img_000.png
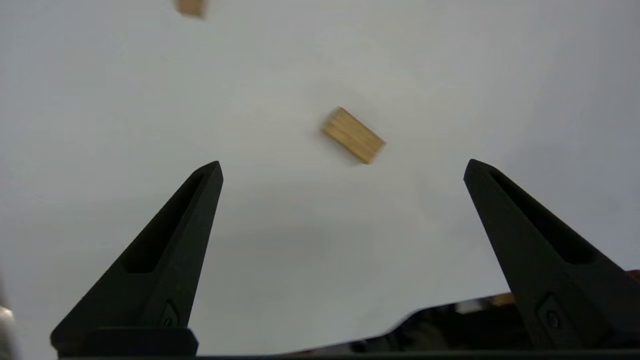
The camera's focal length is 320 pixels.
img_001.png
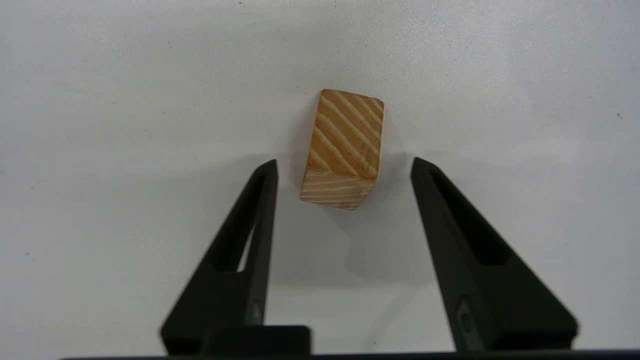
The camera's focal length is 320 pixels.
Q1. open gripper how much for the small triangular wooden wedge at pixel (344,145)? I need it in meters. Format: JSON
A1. {"answer_m": 0.026}

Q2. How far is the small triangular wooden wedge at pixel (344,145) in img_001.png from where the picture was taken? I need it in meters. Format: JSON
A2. {"answer_m": 0.116}

